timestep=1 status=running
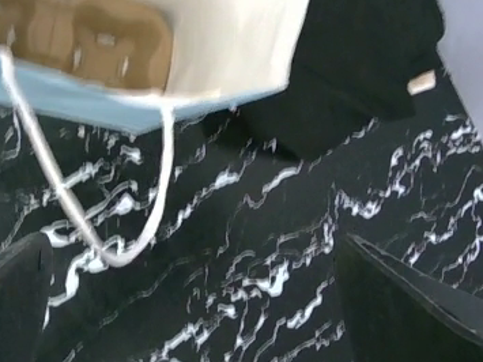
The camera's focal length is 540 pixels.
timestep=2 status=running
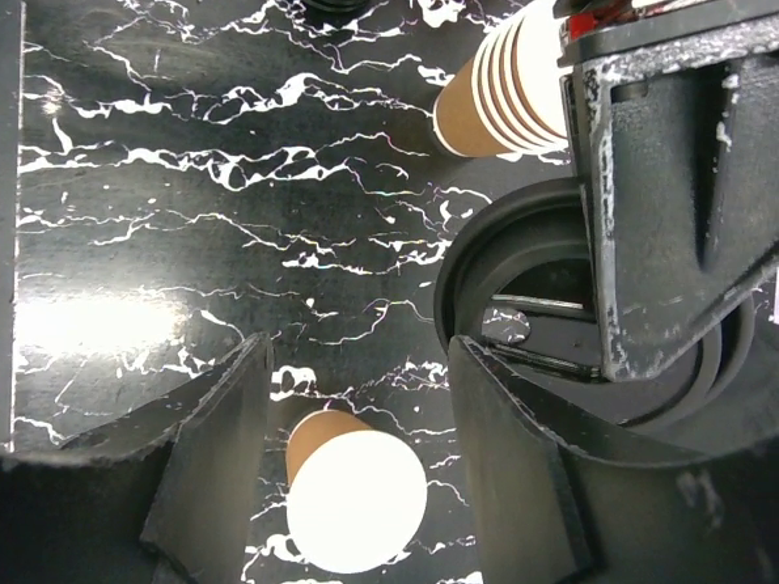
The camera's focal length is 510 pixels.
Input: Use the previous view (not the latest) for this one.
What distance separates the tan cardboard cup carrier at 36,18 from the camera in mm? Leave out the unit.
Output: 445
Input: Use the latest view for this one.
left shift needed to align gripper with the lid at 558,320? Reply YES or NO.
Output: NO
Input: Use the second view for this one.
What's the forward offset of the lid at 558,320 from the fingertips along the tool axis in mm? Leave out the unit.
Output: 6
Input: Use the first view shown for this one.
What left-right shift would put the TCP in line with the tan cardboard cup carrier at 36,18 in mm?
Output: 132 left
